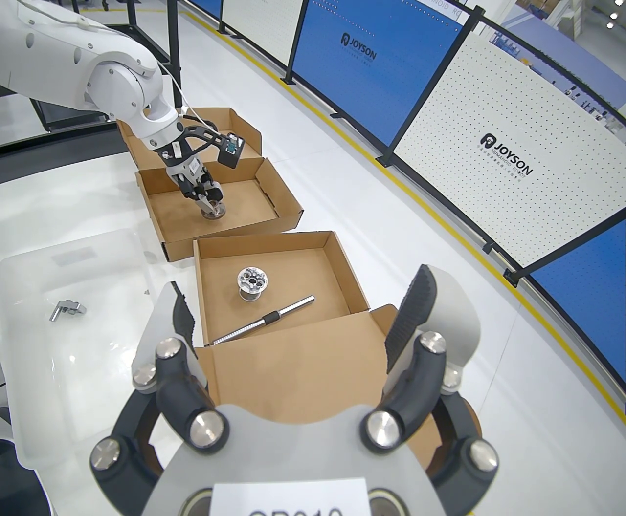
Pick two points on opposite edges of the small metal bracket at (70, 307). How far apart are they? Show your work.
Real size: about 4.6 cm
Endpoints: (52, 312), (82, 304)
Size in pixels = sqrt((82 - 52)^2 + (312 - 304)^2) = 31 px
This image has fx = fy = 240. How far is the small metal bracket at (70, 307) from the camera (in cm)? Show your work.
Distance = focal length * real size / size in pixels = 240 * 4.6 / 31 = 35.6 cm
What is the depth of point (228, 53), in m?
2.032
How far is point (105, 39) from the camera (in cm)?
27.9
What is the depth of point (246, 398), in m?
0.322
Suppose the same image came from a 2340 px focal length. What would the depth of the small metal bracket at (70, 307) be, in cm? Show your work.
Distance = focal length * real size / size in pixels = 2340 * 4.6 / 31 = 347.2 cm
